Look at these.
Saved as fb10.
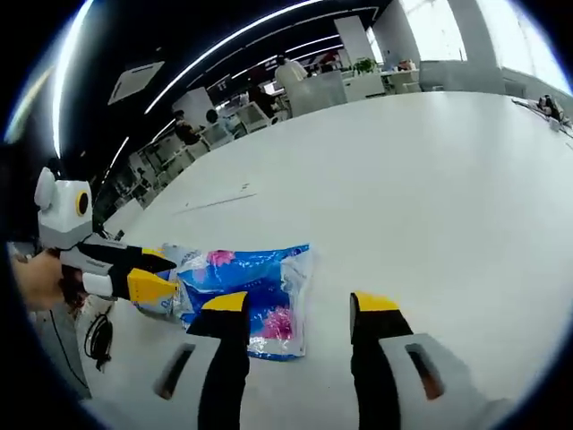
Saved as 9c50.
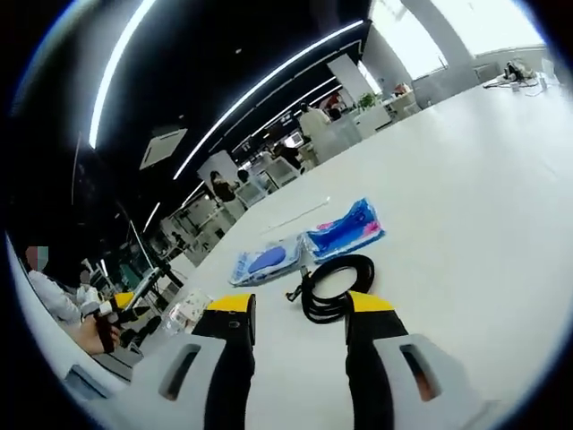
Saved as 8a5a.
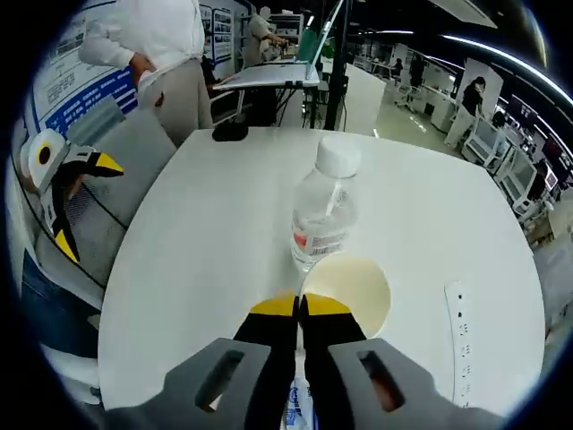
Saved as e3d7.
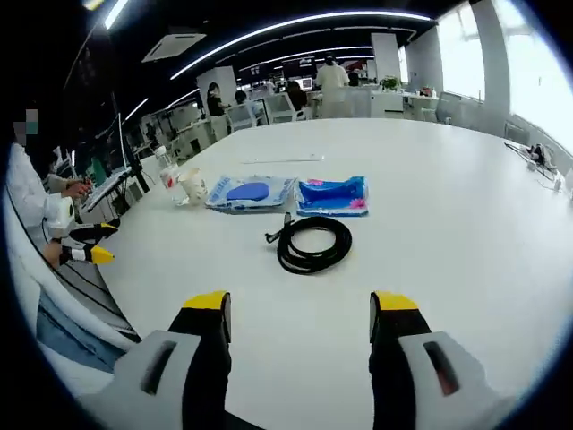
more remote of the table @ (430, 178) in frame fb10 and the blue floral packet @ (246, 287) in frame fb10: the table
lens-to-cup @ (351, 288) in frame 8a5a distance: 12.8 cm
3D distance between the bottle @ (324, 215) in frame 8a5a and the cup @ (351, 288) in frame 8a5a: 6.0 cm
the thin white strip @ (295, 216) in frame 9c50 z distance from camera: 59.0 cm
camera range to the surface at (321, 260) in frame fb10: 17.2 cm
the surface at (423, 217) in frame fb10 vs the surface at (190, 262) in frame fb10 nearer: the surface at (423, 217) in frame fb10
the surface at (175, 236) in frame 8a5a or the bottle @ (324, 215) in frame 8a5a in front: the bottle @ (324, 215) in frame 8a5a
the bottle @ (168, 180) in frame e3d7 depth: 41.7 cm
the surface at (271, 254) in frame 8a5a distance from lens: 25.4 cm
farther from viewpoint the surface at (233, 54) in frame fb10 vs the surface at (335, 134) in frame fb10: the surface at (233, 54) in frame fb10
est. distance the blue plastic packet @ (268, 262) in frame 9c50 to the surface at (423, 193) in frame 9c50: 34.1 cm
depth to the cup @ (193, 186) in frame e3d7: 41.9 cm
